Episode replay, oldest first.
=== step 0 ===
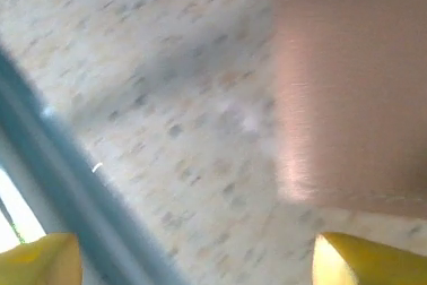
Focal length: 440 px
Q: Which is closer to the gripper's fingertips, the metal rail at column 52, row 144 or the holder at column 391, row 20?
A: holder
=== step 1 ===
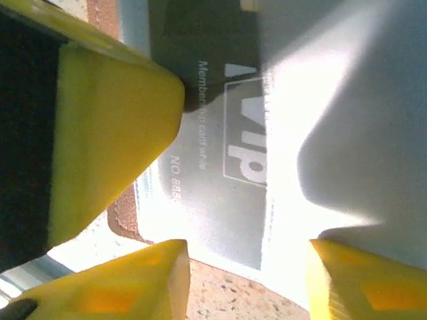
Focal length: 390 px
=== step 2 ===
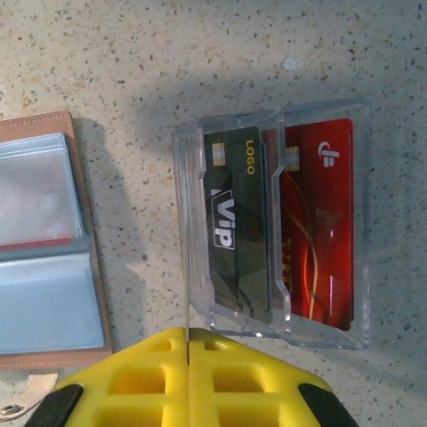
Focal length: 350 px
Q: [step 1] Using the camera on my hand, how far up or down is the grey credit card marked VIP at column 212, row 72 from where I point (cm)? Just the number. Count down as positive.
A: -4.0
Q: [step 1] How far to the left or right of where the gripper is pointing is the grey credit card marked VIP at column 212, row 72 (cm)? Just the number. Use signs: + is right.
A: -0.9
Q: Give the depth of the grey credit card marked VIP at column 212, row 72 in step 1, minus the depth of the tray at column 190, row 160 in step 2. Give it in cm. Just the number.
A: -10.8
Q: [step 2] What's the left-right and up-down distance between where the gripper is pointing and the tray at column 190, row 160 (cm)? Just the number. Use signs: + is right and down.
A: +0.2, -1.2
